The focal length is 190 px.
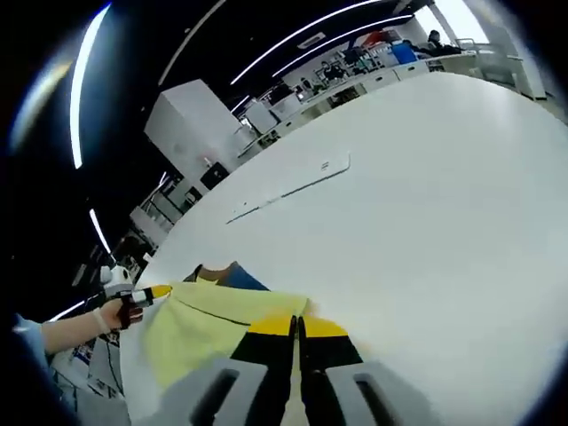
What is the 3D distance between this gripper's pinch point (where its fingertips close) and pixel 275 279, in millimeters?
55

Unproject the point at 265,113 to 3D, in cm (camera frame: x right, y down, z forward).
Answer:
(-33.8, -138.8, 196.6)

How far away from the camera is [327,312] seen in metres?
0.12

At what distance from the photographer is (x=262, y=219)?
29.2cm

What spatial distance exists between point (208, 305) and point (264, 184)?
30.5 centimetres

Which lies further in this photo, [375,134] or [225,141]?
[225,141]

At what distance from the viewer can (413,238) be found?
0.11 meters

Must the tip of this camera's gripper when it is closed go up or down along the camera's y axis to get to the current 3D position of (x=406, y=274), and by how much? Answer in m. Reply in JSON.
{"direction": "up", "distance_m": 0.026}

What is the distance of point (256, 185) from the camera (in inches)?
18.36

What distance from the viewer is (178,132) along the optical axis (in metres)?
2.24

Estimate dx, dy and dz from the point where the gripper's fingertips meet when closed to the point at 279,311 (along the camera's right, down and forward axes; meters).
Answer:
(-0.022, 0.008, 0.004)

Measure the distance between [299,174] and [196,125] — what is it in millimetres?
2747

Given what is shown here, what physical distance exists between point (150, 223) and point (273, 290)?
6.27 meters

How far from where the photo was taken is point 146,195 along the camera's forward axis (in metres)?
4.55

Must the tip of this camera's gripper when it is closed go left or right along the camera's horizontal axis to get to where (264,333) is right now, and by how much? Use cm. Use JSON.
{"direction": "left", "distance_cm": 2.6}

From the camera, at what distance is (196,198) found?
10.686 feet

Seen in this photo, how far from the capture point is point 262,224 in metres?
0.28

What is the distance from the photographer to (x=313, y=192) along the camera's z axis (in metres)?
0.25

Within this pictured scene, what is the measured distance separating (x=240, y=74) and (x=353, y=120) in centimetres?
502.6

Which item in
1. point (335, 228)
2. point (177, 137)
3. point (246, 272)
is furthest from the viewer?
point (177, 137)

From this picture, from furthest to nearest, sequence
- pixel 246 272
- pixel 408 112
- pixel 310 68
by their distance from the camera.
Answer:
pixel 310 68, pixel 408 112, pixel 246 272

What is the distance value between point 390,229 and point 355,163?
0.446ft

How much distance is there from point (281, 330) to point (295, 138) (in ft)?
2.18

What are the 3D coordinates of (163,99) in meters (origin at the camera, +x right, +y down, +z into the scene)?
(-1.961, -1.925, 1.823)

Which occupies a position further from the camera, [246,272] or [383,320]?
[246,272]

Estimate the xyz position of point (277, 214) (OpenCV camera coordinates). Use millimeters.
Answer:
(-23, -18, 271)

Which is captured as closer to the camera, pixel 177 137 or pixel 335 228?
pixel 335 228
